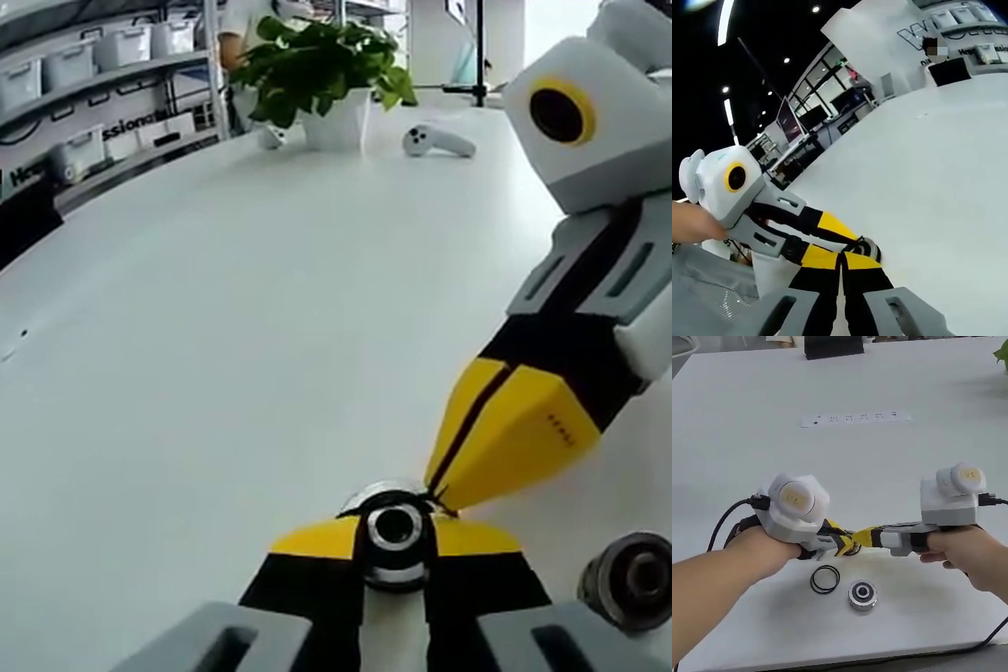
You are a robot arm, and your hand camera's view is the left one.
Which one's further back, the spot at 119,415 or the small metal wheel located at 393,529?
spot at 119,415
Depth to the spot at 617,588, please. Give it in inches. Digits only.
3.2
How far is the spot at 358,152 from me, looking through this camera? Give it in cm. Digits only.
65.8
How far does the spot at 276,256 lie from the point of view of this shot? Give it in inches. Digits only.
13.3
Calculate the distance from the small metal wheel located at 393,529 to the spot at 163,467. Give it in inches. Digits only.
4.8
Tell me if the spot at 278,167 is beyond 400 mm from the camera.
Yes
